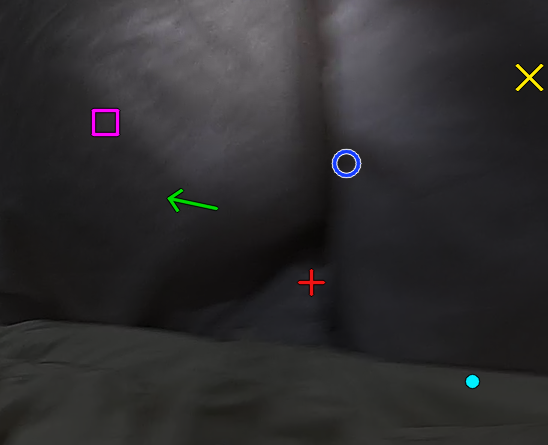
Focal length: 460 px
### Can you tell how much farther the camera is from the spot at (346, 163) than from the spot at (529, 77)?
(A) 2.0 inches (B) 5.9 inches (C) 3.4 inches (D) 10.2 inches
(C) 3.4 inches

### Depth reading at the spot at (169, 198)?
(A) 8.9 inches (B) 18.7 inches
(A) 8.9 inches

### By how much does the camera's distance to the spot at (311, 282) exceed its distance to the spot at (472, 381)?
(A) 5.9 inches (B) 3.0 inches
(B) 3.0 inches

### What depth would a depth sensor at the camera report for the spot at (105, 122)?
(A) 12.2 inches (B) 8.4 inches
(B) 8.4 inches

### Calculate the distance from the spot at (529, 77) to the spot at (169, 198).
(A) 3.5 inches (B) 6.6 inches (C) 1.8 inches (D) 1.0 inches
(B) 6.6 inches

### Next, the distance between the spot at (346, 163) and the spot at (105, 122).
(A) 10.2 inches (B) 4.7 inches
(B) 4.7 inches

